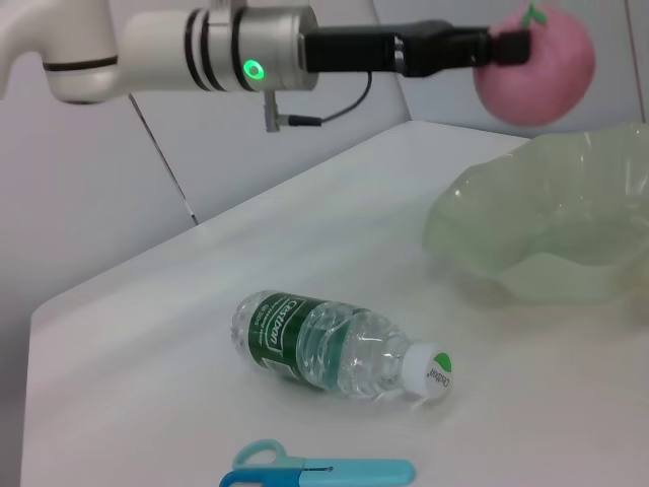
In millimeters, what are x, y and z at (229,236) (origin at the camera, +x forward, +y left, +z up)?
(775, 128, 10)

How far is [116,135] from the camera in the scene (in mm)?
812

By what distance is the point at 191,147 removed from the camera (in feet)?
2.811

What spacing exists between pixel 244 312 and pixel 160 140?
0.450 meters

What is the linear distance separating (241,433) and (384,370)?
0.381 feet

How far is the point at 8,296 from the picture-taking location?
0.805 meters

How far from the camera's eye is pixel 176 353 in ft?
1.853

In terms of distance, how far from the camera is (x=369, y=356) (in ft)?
1.319

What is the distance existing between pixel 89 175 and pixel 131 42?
398mm

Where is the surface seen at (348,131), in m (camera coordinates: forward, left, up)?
(0.925, -0.026, 0.171)

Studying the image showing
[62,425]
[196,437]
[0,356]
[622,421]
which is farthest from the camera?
[0,356]

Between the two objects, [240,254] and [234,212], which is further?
[234,212]

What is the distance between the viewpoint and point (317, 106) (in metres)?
0.897

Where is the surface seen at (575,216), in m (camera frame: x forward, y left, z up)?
(0.517, -0.204, 0.024)

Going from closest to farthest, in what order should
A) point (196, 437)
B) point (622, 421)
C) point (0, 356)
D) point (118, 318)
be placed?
point (622, 421) → point (196, 437) → point (118, 318) → point (0, 356)

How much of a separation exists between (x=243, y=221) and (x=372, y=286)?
1.008 feet

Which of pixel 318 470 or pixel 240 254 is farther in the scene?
pixel 240 254

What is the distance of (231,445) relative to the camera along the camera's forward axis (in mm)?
426

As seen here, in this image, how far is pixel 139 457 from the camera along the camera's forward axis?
45.2cm

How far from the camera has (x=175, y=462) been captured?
43.1cm

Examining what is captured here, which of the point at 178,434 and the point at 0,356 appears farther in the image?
the point at 0,356

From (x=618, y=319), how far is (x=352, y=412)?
0.183 metres

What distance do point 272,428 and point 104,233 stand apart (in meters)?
0.511
